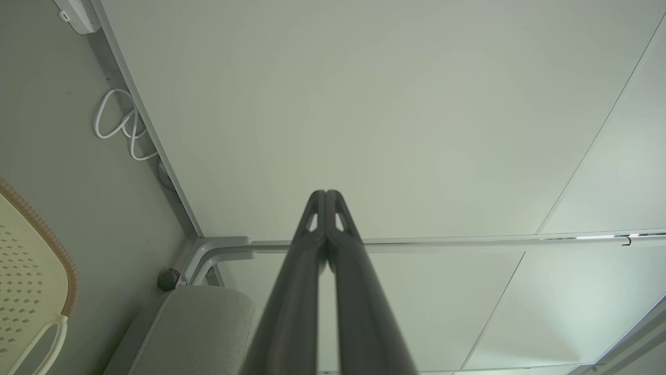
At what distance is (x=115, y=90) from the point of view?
615 millimetres

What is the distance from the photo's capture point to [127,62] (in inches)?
21.91

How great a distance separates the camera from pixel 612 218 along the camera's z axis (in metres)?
0.83

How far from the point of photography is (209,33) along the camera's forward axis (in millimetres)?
530

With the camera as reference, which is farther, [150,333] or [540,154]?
[540,154]

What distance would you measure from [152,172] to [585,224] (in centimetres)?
143.4

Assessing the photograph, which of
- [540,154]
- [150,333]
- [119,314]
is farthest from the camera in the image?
[540,154]

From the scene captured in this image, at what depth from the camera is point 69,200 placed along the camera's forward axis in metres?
0.50

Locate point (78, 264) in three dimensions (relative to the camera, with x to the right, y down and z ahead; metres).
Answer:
(-0.539, 0.181, 0.511)

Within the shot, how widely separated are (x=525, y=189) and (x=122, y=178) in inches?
45.01

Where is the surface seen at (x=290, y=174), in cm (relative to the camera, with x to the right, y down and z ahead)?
(-12.3, -1.4, 74.0)

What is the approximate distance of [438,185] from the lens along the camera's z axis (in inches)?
30.04

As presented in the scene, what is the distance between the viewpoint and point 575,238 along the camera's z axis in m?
0.85

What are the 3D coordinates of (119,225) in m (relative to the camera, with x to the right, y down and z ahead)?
(-0.541, 0.117, 0.624)

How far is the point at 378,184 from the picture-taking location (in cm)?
76.0

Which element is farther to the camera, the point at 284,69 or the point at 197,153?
the point at 197,153

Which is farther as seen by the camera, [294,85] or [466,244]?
[466,244]

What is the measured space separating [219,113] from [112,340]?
0.61 metres

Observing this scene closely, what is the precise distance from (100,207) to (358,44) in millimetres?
698

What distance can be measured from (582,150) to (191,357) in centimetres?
110.5

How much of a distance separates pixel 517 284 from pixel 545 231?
26.6cm

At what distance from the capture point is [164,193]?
802 millimetres

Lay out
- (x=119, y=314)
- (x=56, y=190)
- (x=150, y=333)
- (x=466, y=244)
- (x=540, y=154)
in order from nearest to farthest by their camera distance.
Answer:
(x=56, y=190)
(x=150, y=333)
(x=119, y=314)
(x=540, y=154)
(x=466, y=244)
